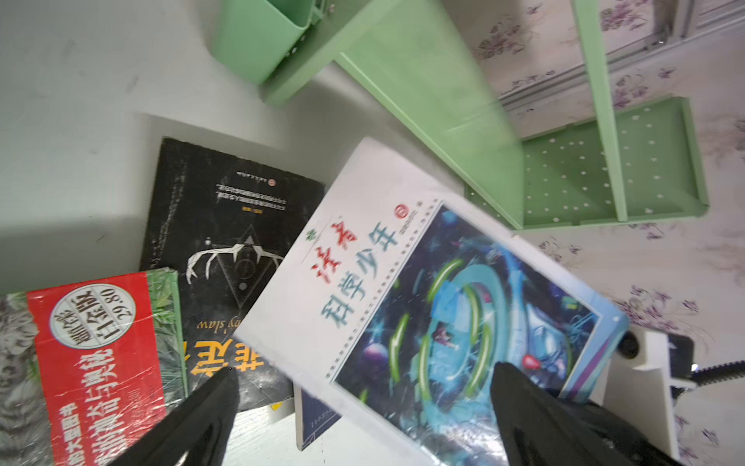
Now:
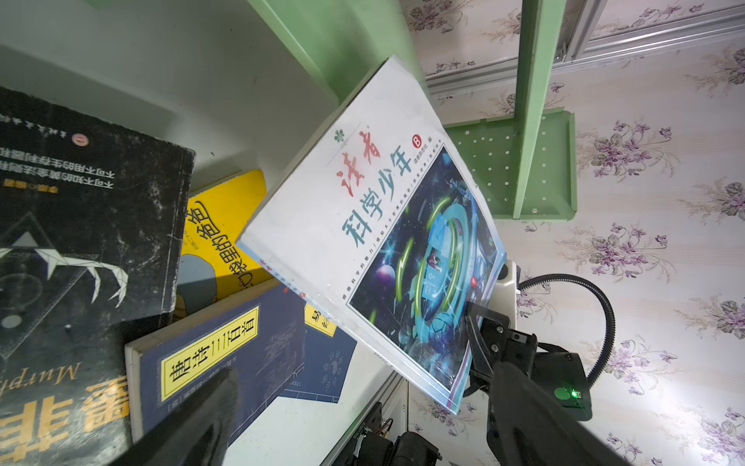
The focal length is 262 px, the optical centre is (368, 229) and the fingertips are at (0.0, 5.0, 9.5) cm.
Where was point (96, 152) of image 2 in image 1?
[278, 188]
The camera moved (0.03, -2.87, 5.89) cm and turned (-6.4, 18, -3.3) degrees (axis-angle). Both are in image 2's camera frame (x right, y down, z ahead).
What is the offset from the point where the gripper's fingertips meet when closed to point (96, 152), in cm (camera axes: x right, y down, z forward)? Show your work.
Same point in image 1: (278, 188)
Lens distortion: small
With the camera's turn undone = (278, 188) rotated by (6.4, -18, 3.3) degrees = (171, 137)
Shift in x = 171 - 96 = 75 px
Pixels from centre = 171 - 368 = -197 px
Depth = (focal length * move right - pixels from centre * move ahead) / shift = (262 * 0.03 - (-197) * 5.89) / 75 = (7.86 - (-1160.33)) / 75 = 1168.19 / 75 = 15.6 cm
Right of the camera: about -16.2 cm
Down from the camera: about -4.4 cm
Offset = (right, down, depth) - fingertips = (-16.2, -4.4, 15.6) - (0.0, 5.0, 9.5) = (-16.2, -9.4, 6.1) cm
Between the fingers? no
